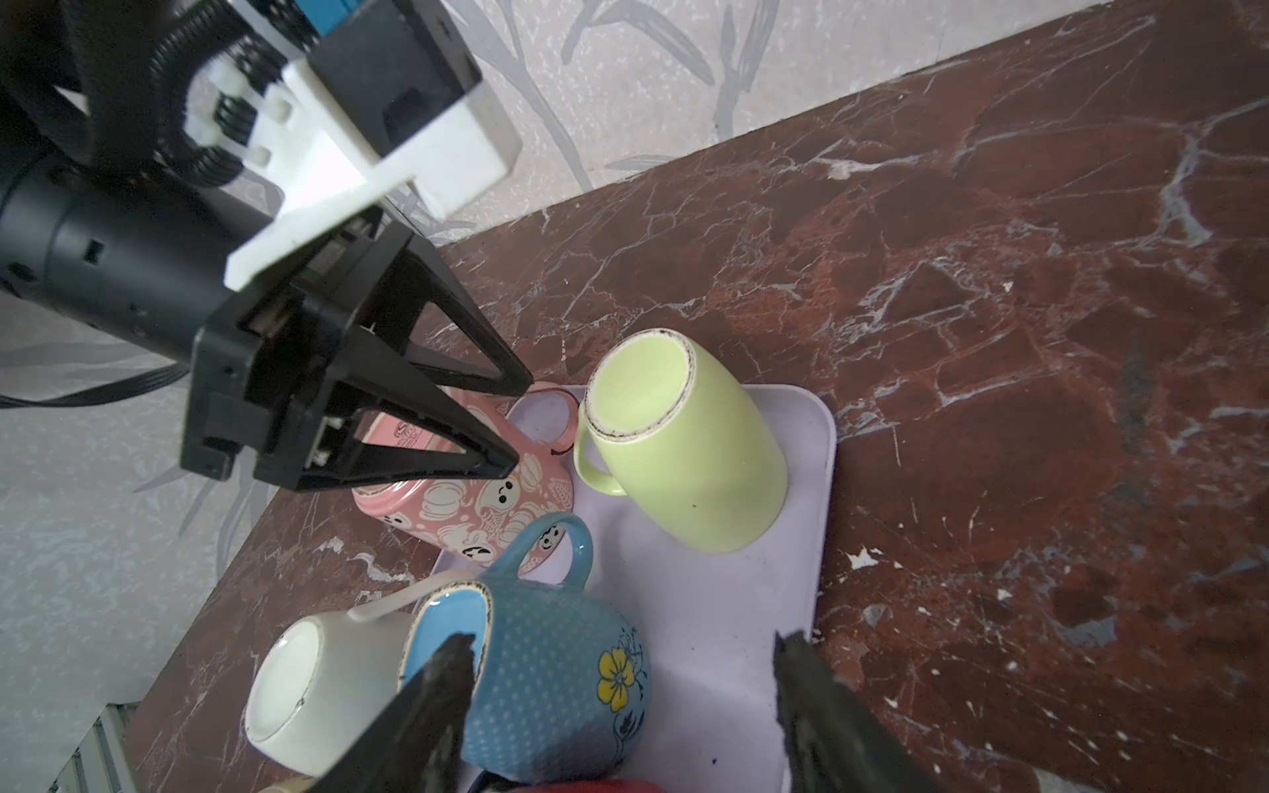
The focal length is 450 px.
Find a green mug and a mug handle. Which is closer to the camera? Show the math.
Green mug: pixel (671, 422), depth ≈ 18.3 cm
Mug handle: pixel (504, 568), depth ≈ 21.0 cm
Compare the depths: 18.3 < 21.0
Closer: green mug
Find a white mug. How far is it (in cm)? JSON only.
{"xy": [323, 684], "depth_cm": 21.5}
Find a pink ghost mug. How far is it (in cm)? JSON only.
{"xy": [469, 516], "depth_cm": 26.0}
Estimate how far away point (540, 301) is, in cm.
50.5
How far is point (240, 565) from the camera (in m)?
0.551
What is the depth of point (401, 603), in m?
0.259
